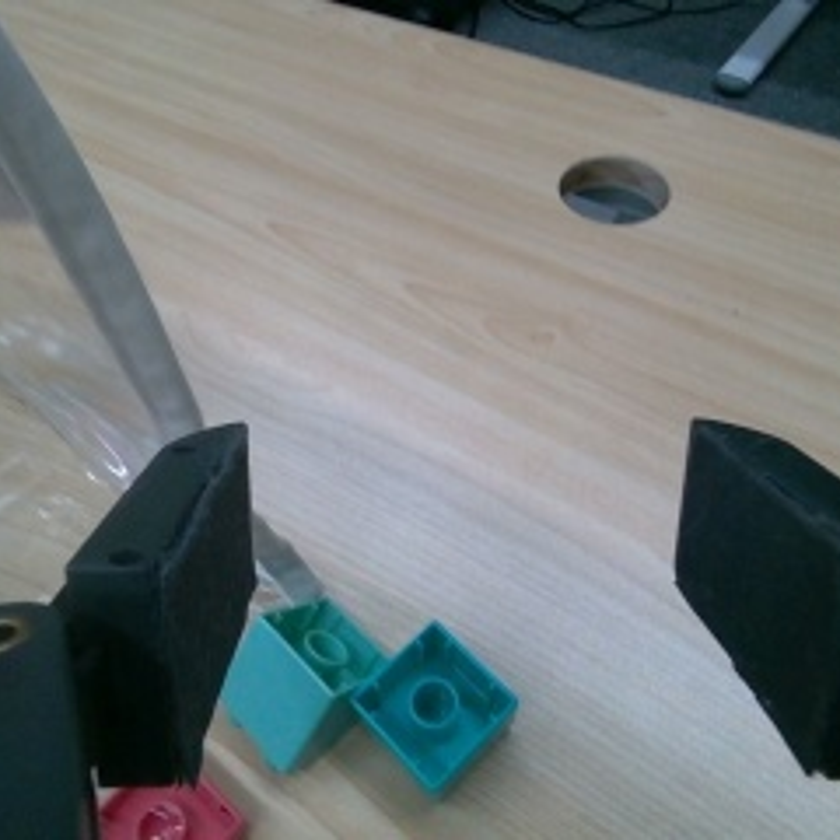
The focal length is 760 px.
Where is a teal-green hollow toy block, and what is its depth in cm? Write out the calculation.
Location: (306, 656)
Edges: (246, 730), (352, 623)
Span in pixels = sqrt((352 - 246)^2 + (730 - 623)^2) = 151 px
Real span ≈ 4.0 cm
Distance from the camera = focal length * real span / span in pixels = 760 * 4.0 / 151 = 20.1 cm
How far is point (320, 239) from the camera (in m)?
0.335
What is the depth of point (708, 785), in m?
0.200
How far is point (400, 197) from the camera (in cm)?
34.9
